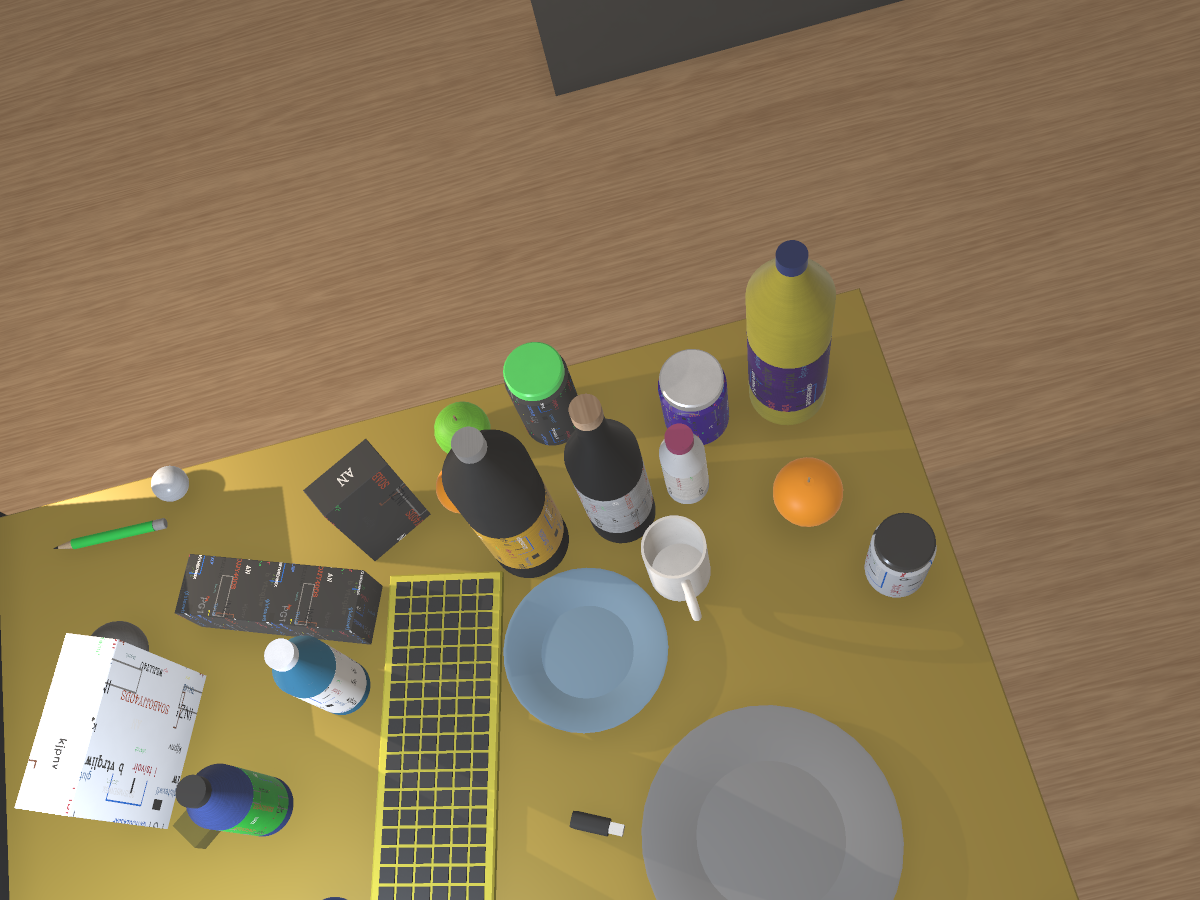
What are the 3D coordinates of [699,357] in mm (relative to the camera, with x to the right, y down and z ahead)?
(108, -100, 1287)

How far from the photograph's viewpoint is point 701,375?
4.195 ft

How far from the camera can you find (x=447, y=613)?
4.337 ft

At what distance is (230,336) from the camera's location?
7.384ft

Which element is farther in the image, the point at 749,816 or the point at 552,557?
the point at 552,557

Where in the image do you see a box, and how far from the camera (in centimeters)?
(112, 734), 117.1 centimeters

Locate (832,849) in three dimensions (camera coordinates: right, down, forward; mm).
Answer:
(234, 401, 1194)

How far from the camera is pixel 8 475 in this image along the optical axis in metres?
2.206

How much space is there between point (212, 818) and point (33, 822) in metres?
0.309

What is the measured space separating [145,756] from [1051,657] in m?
1.322

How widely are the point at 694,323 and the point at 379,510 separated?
0.981 m

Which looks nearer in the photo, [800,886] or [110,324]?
[800,886]

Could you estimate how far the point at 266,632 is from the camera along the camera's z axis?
4.432 ft

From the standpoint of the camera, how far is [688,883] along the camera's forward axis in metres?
1.195

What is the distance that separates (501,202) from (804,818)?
1422 mm

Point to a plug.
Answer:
(595, 824)

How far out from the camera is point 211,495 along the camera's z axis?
1.432m

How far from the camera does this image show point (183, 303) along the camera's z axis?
2.291 m

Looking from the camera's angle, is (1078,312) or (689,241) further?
(689,241)
